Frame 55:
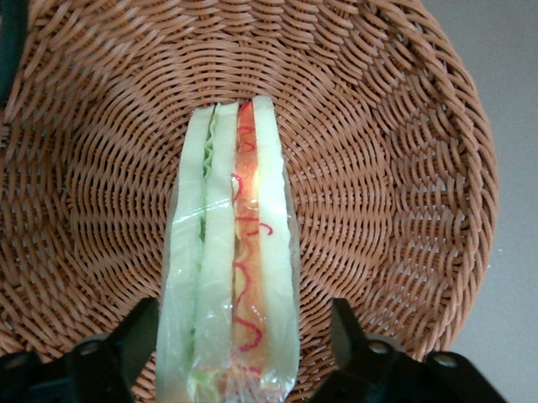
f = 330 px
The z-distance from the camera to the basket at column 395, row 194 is 0.213 metres.
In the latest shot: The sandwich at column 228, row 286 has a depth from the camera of 0.120 metres.
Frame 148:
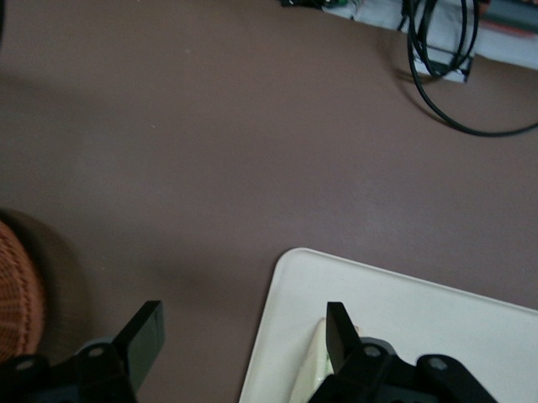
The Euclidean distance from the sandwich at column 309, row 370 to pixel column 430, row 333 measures 0.159 metres.
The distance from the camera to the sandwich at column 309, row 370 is 0.407 metres.
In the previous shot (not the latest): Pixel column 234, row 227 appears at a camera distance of 0.134 metres.
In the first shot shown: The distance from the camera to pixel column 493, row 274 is 0.242 metres.
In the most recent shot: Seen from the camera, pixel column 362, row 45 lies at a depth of 0.441 metres.
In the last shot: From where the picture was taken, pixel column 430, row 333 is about 0.410 metres away.
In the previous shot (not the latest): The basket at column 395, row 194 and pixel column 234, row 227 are 0.126 metres apart.
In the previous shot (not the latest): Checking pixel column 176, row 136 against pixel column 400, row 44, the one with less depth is pixel column 400, row 44.
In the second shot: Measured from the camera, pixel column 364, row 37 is 0.442 metres away.
